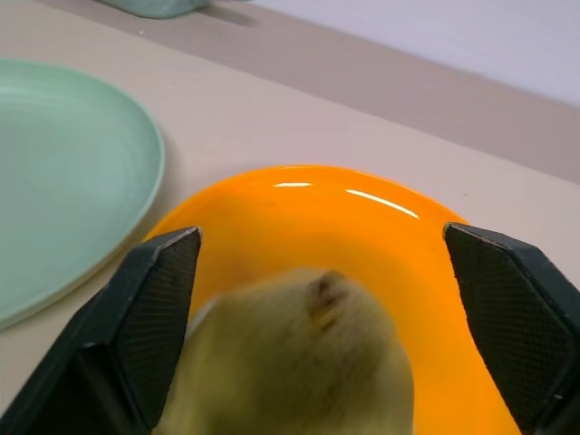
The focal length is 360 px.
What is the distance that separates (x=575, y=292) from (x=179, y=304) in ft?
0.263

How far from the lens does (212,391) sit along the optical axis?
0.087 m

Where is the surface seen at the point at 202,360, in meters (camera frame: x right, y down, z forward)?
(-0.021, 0.037, 0.091)

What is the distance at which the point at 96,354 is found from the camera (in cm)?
5.7

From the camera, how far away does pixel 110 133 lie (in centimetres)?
22.6

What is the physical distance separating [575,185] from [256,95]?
0.940 ft

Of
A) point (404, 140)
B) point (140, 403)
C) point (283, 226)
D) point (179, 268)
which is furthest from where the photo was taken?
point (404, 140)

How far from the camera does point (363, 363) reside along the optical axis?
9.2 centimetres

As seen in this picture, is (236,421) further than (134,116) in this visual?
No

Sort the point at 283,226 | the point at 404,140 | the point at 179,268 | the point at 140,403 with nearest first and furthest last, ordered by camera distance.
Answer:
the point at 140,403 < the point at 179,268 < the point at 283,226 < the point at 404,140

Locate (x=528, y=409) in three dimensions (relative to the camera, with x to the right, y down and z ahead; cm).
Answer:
(4.7, 3.7, 6.8)

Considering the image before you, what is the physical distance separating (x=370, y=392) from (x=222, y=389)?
0.121ft

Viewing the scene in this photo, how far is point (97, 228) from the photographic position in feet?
0.574

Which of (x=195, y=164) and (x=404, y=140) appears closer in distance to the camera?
(x=195, y=164)

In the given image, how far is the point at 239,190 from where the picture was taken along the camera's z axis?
20.0 cm

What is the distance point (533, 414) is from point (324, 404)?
4.3 centimetres

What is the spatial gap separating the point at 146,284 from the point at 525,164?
351 mm

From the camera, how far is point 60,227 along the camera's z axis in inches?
6.87

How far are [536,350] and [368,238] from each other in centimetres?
14.2

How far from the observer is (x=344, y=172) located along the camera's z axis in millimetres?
224

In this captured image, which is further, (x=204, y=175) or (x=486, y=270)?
(x=204, y=175)

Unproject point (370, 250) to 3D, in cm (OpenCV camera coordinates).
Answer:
(4.8, 1.9, 20.2)

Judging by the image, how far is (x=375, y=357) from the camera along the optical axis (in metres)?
0.094
